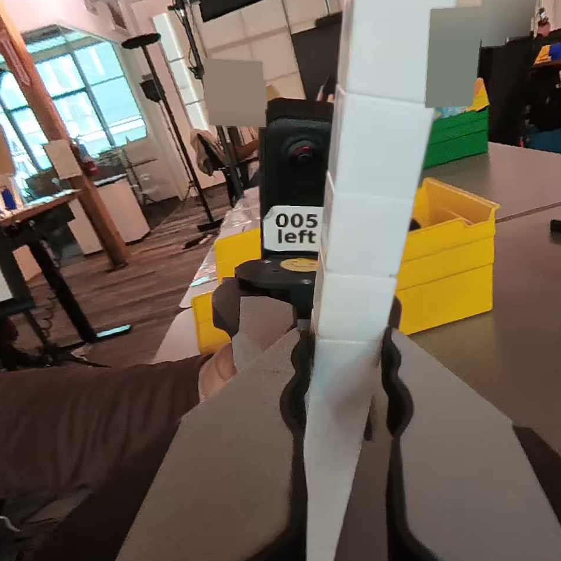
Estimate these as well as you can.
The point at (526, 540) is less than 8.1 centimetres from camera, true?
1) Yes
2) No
1

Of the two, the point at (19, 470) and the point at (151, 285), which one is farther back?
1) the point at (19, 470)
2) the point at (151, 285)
2

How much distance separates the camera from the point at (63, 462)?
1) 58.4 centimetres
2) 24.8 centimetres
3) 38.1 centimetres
3

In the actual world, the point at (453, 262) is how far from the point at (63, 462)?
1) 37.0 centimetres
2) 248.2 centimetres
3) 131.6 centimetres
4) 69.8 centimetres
1

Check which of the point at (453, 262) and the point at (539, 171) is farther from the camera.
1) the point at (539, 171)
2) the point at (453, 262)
1

